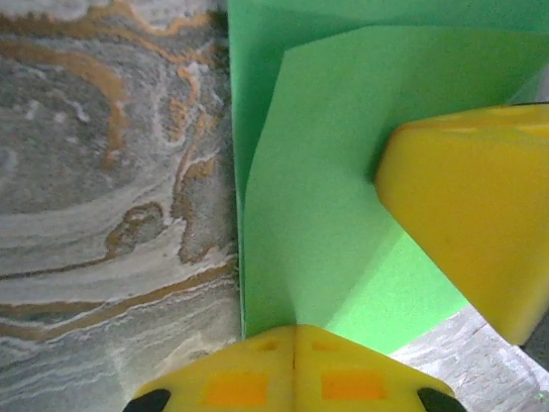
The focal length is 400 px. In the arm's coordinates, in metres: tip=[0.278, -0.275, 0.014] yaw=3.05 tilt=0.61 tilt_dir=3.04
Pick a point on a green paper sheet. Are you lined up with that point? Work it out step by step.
Green paper sheet: pixel (361, 158)
Where the gripper would land if lowered straight down: (288, 346)
Offset right in the image ≈ 0.017 m
Offset up in the image ≈ 0.044 m
Image right, in the arm's axes = (cos(yaw), sin(yaw)) = (cos(3.05), sin(3.05)) = (-0.996, 0.091)
Image up, in the arm's axes = (-sin(yaw), cos(yaw)) = (-0.091, -0.996)
Move = offset right × image right + offset up × image up = 0.017 × (-0.996, 0.091) + 0.044 × (-0.091, -0.996) = (-0.021, -0.042) m
Goal = tip + move = (0.278, -0.275) + (-0.021, -0.042) = (0.257, -0.317) m
Distance to move = √((-0.021)² + (-0.042)²) = 0.047 m
Lined up (within 0.02 m)? 0.047 ≥ 0.02, so no
